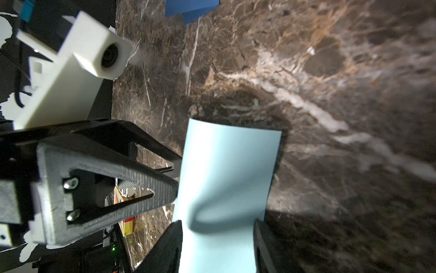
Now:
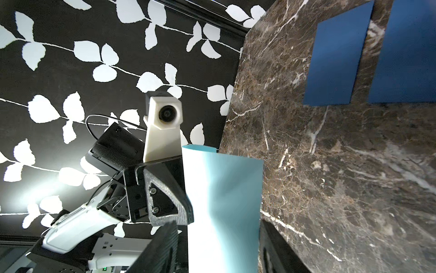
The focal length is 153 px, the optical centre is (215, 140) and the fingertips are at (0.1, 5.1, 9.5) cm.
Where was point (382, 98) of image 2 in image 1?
out of view
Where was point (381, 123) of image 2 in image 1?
[252, 22]
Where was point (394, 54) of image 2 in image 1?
out of view
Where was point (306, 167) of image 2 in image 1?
[184, 118]
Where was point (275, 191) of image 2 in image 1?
[160, 160]
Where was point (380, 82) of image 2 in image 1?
out of view
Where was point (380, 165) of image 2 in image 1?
[252, 88]
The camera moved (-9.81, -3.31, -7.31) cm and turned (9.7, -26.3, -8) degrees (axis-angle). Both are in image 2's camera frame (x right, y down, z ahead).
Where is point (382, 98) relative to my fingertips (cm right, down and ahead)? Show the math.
Match in image 1: out of view, so can't triangulate
Estimated depth ≈ 16.0 cm
Right of the camera ≈ 17.5 cm
Down from the camera ≈ -4.1 cm
From the fingertips = (right, down, depth) - fingertips = (17.5, -4.1, 16.0) - (0.1, 5.1, 9.5) = (17.4, -9.2, 6.5) cm
Is that point where the fingertips would close? no
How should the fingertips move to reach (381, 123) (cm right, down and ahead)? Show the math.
Match in image 1: (252, 22)
Lens distortion: small
Corrected for the turn = (252, 22) rotated by (-9.7, 26.3, 8) degrees = (351, 46)
Disparity in y = 46 - 123 = -77 px
Pixels from centre = 46 - 140 = -94 px
Depth = (focal length * move down - pixels from centre * move ahead) / disparity = (153 * (-3.31) - (-94) * (-7.31)) / (-77) = (-506.43 - 687.14) / (-77) = -1193.57 / (-77) = 15.5 cm
Right of the camera = (x - centre x) * depth / focal length = (381 - 215) * 15.5 / 153 = 16.8 cm
Down from the camera = (y - centre y) * depth / focal length = (123 - 140) * 15.5 / 153 = -1.7 cm
From the fingertips = (right, down, depth) - fingertips = (16.8, -1.7, 15.5) - (0.1, 5.1, 9.5) = (16.7, -6.8, 6.0) cm
Is that point where the fingertips would close? no
